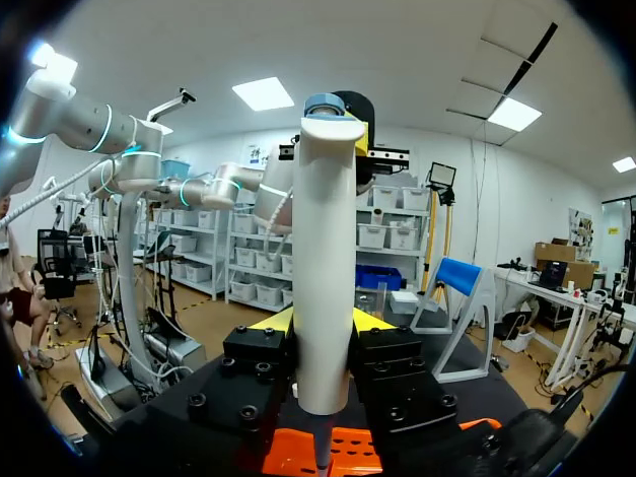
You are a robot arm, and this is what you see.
Prompt: In the actual world, the surface at (264, 153) is how far from the surface at (506, 197) in metres?
Response: roughly 3.7 metres

Prompt: how far away is the surface at (204, 311) from the camera in this shot
Answer in metres.
Response: Around 2.2 metres.

Prompt: Say how much deeper the surface at (264, 153) sits than the surface at (431, 328). Answer in metres.
Response: My estimate is 2.4 metres.

Prompt: How far does the camera sit from the surface at (366, 225) in metres?
Response: I'd estimate 2.1 metres.

Prompt: How long would a straight line from the surface at (426, 192) to the surface at (259, 182) be in metres?
Response: My estimate is 1.8 metres.

